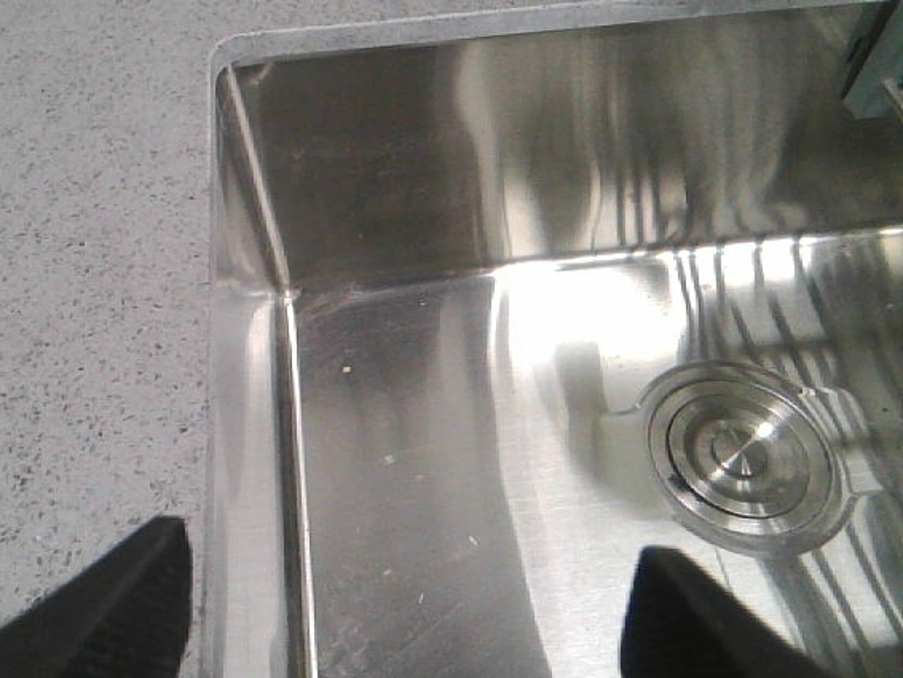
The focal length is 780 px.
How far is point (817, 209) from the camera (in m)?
0.575
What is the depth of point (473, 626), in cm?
44.8
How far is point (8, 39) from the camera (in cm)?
40.9
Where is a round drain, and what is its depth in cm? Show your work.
Pixel: (745, 461)
Edges: (697, 364), (787, 550)
Apparent size = sqrt((787 - 697)**2 + (550 - 364)**2) = 207 px
Real size ~ 13.1 cm
Depth = focal length * real size / apparent size = 780 * 13.1 / 207 = 49.4 cm
